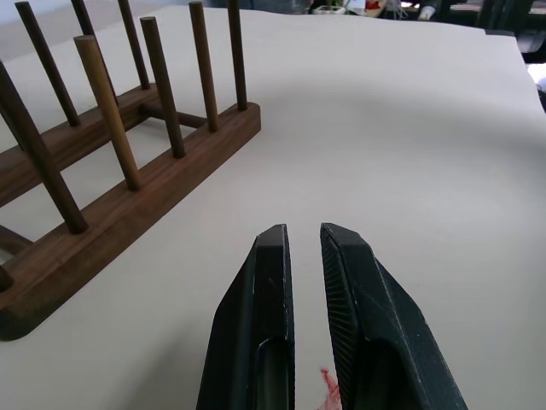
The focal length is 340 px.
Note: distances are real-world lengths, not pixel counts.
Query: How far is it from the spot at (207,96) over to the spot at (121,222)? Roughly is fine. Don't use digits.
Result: ninety-eight millimetres
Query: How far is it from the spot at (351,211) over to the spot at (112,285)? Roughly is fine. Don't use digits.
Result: one hundred twenty-nine millimetres
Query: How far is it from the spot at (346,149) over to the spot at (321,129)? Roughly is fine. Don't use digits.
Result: thirty-four millimetres
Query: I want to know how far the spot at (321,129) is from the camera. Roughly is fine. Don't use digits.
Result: two hundred sixty-five millimetres
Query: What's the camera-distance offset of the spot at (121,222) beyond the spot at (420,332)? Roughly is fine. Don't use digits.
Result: one hundred eight millimetres
